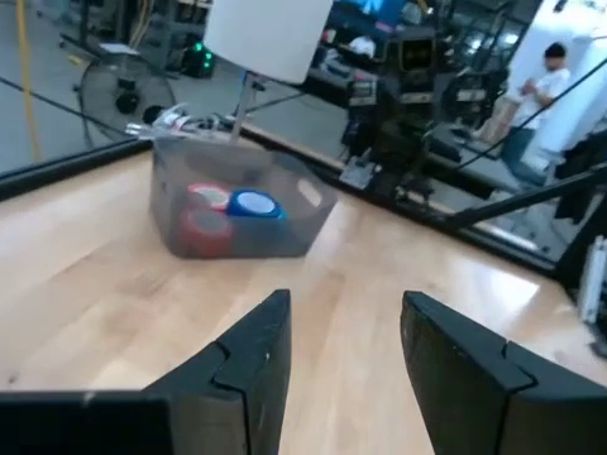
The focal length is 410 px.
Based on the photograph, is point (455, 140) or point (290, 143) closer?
point (290, 143)

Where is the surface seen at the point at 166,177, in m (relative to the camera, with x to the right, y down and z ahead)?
(-0.140, -0.051, 0.419)

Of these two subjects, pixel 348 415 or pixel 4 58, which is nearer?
pixel 348 415

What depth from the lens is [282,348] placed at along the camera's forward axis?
0.285 ft

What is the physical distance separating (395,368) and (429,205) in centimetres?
51.5

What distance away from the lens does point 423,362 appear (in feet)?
0.293

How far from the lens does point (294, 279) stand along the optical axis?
0.463 metres

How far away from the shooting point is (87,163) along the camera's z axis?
1.683ft

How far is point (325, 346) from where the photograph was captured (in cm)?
38.2

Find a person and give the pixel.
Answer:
[548,84]

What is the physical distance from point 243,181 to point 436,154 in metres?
0.612

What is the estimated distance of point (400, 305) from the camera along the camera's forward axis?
1.618 feet

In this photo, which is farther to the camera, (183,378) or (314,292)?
(314,292)

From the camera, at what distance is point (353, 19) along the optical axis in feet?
4.574

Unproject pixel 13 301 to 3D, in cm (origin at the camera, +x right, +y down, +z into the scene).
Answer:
(-22.0, 5.6, 30.8)

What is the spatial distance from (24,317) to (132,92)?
279.2 cm

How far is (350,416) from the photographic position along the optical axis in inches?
12.63

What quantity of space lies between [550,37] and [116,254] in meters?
4.883
